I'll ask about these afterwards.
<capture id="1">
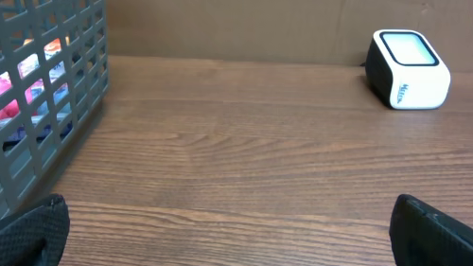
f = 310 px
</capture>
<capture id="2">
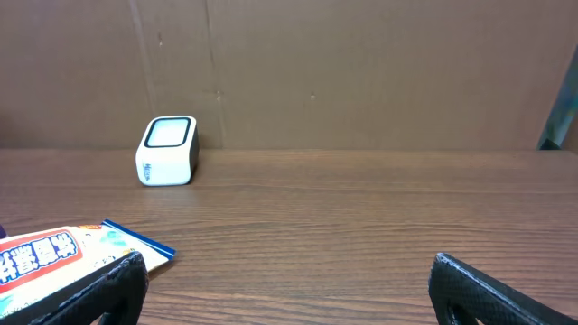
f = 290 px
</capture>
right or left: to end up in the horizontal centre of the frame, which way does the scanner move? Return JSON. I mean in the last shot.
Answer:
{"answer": "right"}
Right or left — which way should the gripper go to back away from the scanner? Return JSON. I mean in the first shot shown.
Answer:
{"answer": "left"}
